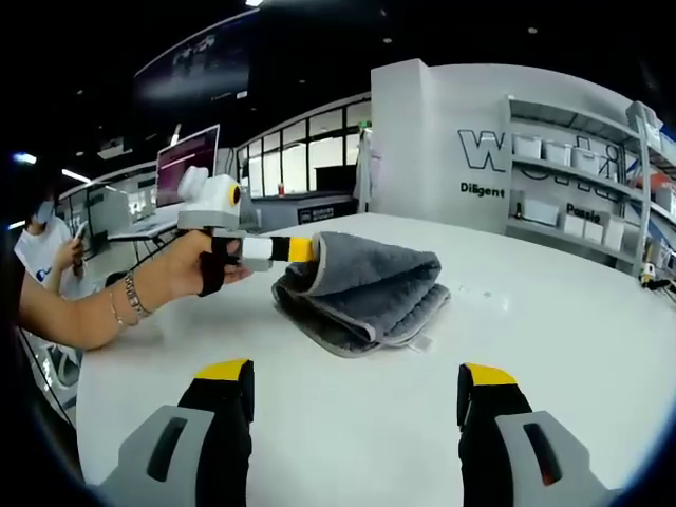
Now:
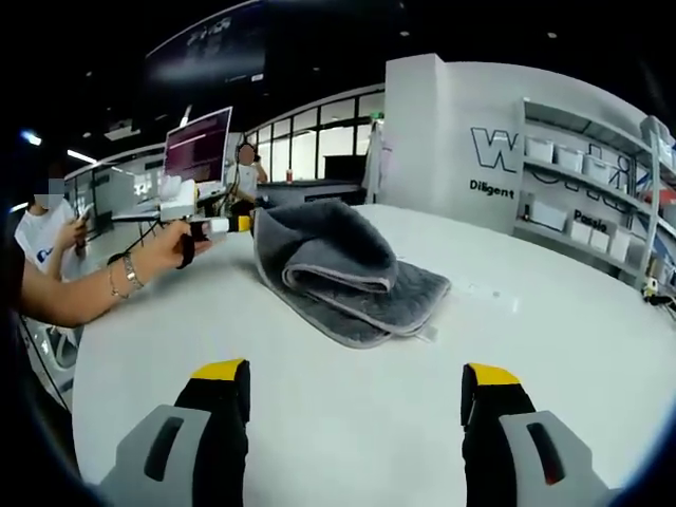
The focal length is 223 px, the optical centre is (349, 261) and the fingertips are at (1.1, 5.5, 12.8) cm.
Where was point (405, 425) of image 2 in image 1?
[400, 431]
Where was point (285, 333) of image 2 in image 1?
[284, 345]
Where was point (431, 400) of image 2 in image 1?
[426, 407]
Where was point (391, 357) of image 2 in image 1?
[387, 368]
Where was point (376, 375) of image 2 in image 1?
[371, 385]
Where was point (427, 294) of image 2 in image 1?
[421, 304]
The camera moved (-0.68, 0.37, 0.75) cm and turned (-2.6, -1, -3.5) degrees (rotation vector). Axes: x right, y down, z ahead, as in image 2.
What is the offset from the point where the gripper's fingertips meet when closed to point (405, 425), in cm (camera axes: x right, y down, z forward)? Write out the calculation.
Match in image 1: (400, 431)
Lens distortion: too large to triangulate
Estimated depth ~ 13.6 cm
Right of the camera ~ 4.3 cm
Down from the camera ~ 12.9 cm
Offset = (right, down, depth) - fingertips = (4.3, 12.9, 13.6) - (1.1, 5.5, 12.8) = (3.2, 7.4, 0.8) cm
Between the fingers? no
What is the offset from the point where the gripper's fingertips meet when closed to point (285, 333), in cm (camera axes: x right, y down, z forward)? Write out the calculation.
Match in image 1: (284, 345)
Lens distortion: small
Without the rotation = (284, 345) rotated by (2.6, 1, 3.5) degrees = (285, 329)
Shift in y = 329 - 333 = -4 px, too small to triangulate
Estimated depth ~ 23.7 cm
Right of the camera ~ -7.3 cm
Down from the camera ~ 8.2 cm
Offset = (right, down, depth) - fingertips = (-7.3, 8.2, 23.7) - (1.1, 5.5, 12.8) = (-8.4, 2.7, 10.9) cm
Between the fingers? no
